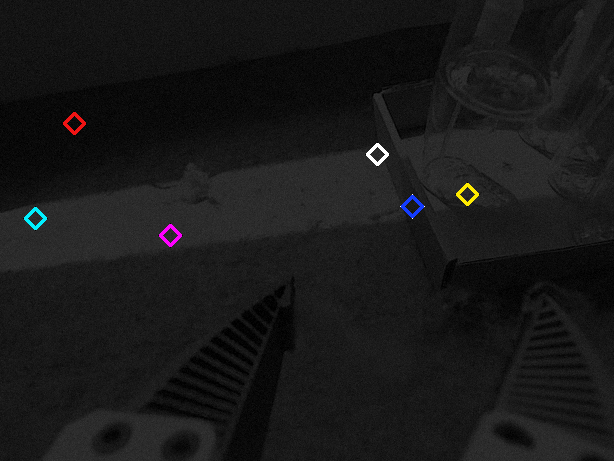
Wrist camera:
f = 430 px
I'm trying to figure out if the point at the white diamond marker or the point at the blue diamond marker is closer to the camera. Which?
the point at the blue diamond marker
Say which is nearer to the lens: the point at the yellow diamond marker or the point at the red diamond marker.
the point at the yellow diamond marker
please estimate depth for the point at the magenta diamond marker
30.8 centimeters
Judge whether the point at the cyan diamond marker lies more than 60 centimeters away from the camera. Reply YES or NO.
NO
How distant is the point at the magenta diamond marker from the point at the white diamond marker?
16.6 centimeters
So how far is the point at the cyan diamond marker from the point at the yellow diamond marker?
32.1 centimeters
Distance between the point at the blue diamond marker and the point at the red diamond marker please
31.8 centimeters
